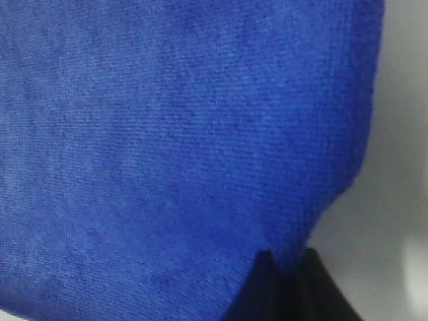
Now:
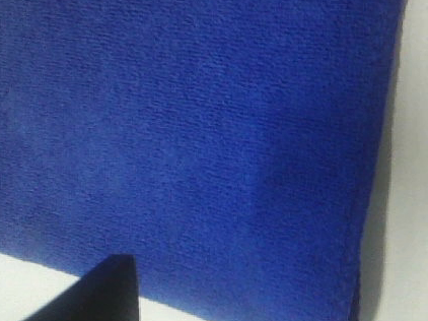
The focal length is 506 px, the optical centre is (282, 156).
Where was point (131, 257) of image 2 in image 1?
on the gripper
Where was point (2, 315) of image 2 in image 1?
out of view
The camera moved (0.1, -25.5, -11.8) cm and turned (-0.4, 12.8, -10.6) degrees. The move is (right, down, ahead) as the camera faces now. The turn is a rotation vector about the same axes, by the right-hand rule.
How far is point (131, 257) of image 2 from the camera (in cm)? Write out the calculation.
Same point in image 1: it moves with the camera, so can't triangulate
Depth by eye ≈ 11.6 cm
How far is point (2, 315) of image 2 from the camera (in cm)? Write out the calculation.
Same point in image 1: out of view, so can't triangulate
Depth by eye ≈ 22.6 cm
